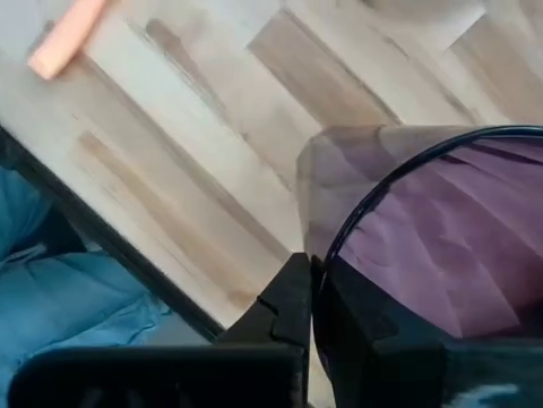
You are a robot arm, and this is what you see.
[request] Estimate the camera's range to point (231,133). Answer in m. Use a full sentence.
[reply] Point (231,133) appears at a camera distance of 0.284 m.
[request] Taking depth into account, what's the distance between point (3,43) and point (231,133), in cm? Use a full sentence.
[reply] Measured point to point, point (3,43) and point (231,133) are 18.8 cm apart.
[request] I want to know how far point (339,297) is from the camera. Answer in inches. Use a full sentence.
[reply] The depth of point (339,297) is 3.0 in.
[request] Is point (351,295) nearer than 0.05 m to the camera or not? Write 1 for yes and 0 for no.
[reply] 0
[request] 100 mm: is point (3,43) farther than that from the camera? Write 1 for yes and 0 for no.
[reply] 1
